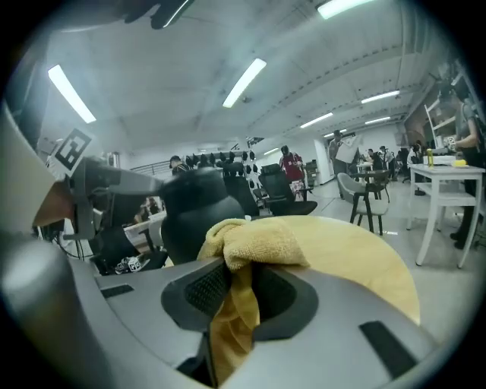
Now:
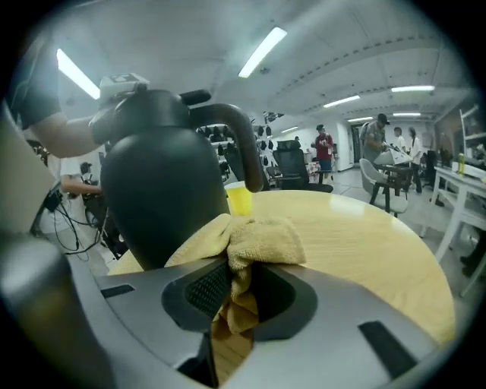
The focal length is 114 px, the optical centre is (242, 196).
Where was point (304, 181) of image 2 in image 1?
[290, 200]
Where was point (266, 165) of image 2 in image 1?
[252, 187]
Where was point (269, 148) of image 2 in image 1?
[254, 171]
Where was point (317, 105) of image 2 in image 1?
[294, 126]
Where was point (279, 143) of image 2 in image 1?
[263, 167]
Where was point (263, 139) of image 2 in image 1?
[248, 163]
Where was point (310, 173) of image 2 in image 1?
[294, 191]
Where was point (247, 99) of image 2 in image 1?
[231, 127]
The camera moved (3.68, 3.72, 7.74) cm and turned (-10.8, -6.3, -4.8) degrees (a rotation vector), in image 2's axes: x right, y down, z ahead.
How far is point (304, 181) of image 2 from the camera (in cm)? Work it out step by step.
In image 1: (290, 200)
Lens distortion: too large to triangulate
Depth by eye ≈ 161.1 cm
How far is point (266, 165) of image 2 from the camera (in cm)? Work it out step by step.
In image 1: (252, 187)
Lens distortion: small
With the camera's turn undone = (252, 187) rotated by (10.8, 6.3, 4.8) degrees = (267, 166)
Shift in x = 267 - 266 = 1 px, too small to triangulate
Depth by eye ≈ 323.7 cm
